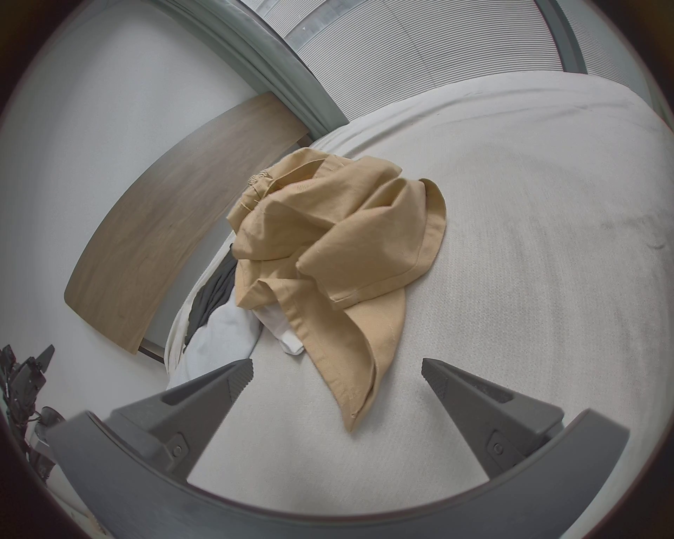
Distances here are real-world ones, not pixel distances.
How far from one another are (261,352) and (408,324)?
172 mm

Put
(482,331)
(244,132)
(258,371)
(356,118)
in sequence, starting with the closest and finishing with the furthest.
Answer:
(482,331)
(258,371)
(244,132)
(356,118)

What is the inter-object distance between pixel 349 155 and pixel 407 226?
15.46 inches

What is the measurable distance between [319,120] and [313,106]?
0.330 feet

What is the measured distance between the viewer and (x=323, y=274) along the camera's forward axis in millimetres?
133

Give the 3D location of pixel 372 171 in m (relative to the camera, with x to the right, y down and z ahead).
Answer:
(0.033, -0.089, 0.151)

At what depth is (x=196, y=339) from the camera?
26.7 centimetres

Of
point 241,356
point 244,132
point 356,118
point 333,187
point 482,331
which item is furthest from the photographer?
point 356,118

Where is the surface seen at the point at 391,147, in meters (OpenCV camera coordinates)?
(0.112, -0.246, 0.315)

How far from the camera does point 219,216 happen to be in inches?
27.39

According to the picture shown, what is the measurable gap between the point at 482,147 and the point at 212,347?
48.6 centimetres

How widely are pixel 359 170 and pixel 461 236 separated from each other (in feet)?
0.343

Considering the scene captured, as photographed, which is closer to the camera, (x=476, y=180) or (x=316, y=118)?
(x=476, y=180)

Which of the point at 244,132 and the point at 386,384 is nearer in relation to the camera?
the point at 386,384

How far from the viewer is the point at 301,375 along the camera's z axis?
0.492ft

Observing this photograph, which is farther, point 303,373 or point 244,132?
point 244,132

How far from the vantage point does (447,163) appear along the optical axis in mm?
194

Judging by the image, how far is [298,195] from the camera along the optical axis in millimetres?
132

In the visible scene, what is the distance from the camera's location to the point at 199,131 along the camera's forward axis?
591 millimetres

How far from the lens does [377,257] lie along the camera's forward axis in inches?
4.70

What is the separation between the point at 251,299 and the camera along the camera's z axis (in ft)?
0.576

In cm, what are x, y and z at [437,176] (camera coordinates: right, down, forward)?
(12.6, -11.6, 19.2)

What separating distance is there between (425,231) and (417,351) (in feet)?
0.317
